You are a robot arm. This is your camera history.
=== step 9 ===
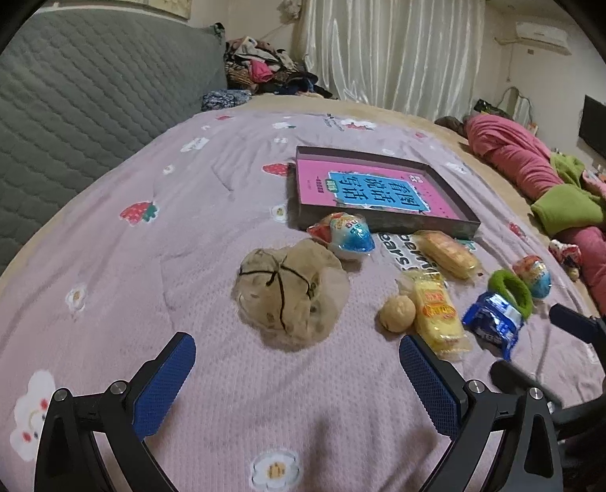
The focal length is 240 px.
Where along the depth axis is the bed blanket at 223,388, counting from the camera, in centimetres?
14.9 centimeters
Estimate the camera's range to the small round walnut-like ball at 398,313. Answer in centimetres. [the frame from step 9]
20.0 centimeters
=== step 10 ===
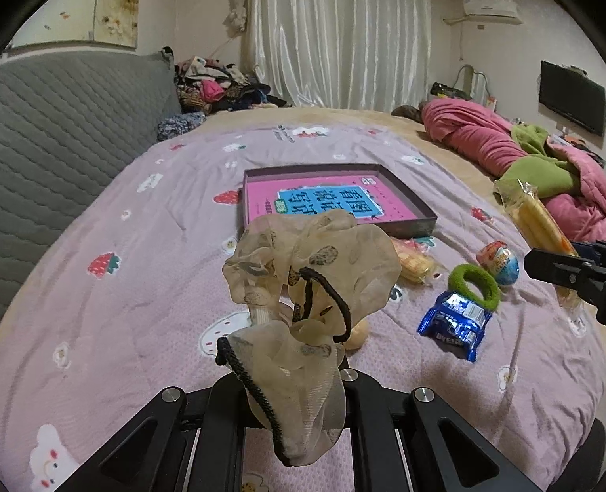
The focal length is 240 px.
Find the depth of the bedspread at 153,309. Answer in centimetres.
23.6 centimeters
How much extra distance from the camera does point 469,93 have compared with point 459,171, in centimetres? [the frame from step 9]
155.6 centimeters
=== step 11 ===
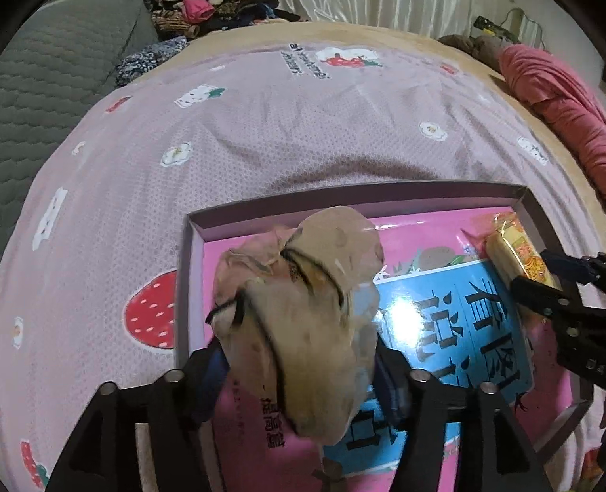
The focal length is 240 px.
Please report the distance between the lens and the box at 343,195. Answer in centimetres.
15.9 centimeters
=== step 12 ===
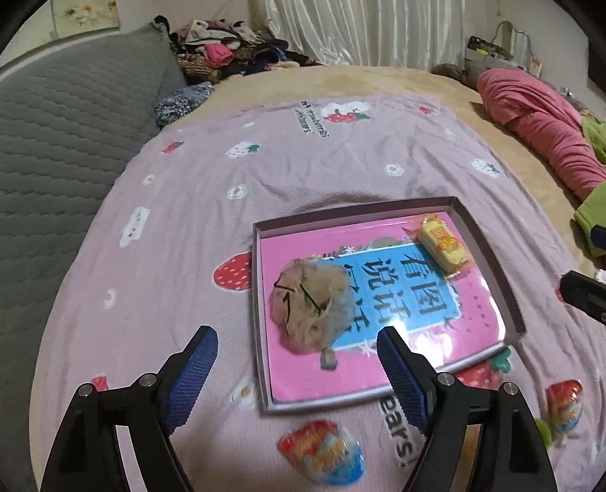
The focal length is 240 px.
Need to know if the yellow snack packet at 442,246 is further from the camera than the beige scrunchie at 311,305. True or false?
True
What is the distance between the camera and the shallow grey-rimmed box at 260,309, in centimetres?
25.8 centimeters
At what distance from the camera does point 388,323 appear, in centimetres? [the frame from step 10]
23.4 centimeters
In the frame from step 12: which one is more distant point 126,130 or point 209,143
Point 126,130
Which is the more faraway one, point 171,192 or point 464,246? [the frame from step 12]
Point 171,192
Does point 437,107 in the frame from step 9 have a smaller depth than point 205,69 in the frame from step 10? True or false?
False
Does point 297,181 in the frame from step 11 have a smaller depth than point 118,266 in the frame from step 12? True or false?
True
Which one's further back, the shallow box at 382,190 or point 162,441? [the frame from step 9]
The shallow box at 382,190
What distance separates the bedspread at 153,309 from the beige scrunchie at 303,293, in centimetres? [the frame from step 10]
22.9 centimeters
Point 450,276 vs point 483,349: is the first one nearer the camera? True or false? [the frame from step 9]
False
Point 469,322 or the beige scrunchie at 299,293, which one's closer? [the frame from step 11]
The beige scrunchie at 299,293
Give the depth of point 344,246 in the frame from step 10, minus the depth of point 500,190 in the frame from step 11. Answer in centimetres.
-7.5 centimeters
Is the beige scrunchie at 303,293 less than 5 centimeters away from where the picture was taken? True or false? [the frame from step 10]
False
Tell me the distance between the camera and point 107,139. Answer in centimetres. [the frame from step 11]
25.3 centimeters
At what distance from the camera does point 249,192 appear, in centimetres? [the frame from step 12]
39.3 centimeters
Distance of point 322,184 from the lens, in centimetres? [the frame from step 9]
41.3 centimeters
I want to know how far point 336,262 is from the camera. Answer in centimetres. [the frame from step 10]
8.8 centimeters
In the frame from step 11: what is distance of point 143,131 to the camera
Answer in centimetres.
24.5 centimeters
